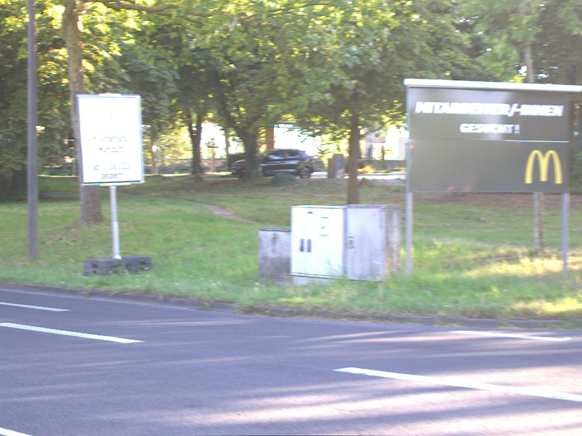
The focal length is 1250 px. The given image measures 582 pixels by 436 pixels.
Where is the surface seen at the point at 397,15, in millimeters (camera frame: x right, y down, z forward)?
(2567, -4895, 30210)

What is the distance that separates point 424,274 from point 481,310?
2311mm

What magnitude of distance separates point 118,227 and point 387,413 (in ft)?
67.3

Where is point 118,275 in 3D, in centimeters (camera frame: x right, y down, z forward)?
(-290, 97, 2098)

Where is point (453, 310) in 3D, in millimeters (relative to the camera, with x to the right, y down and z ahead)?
(2045, 1159, 15724)

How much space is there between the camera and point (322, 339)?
1414 cm

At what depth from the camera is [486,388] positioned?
33.3 feet

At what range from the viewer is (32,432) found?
8.36 m

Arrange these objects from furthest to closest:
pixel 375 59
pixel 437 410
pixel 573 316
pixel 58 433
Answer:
pixel 375 59 → pixel 573 316 → pixel 437 410 → pixel 58 433

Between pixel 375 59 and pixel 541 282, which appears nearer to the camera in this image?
pixel 541 282

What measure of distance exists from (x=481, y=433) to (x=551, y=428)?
1.79ft

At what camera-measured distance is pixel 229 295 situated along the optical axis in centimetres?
1821

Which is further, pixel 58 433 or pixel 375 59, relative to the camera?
pixel 375 59

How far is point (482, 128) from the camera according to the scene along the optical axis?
58.5 ft

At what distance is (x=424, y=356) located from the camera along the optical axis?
40.8ft

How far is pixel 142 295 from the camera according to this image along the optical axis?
19647mm

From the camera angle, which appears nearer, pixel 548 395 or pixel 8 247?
pixel 548 395

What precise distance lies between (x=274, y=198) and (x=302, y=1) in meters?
19.4

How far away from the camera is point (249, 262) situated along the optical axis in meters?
21.4

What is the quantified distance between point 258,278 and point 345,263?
211cm

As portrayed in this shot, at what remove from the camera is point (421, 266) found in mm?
20348

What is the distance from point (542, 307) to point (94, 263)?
1171 cm

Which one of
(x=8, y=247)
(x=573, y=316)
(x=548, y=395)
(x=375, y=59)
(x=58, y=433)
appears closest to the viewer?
(x=58, y=433)
